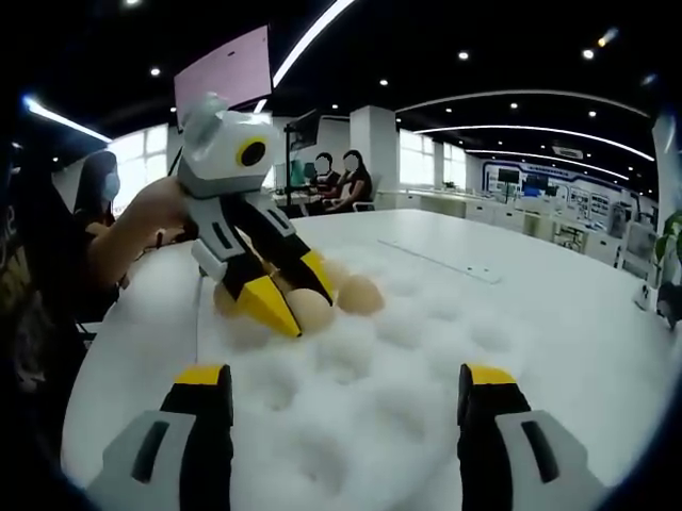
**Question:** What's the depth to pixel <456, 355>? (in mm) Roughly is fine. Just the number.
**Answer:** 133

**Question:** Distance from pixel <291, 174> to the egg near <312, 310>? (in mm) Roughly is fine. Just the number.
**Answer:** 1982

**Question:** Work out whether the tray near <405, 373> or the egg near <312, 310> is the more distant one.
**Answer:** egg

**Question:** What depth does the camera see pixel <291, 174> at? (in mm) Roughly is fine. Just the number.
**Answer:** 1891

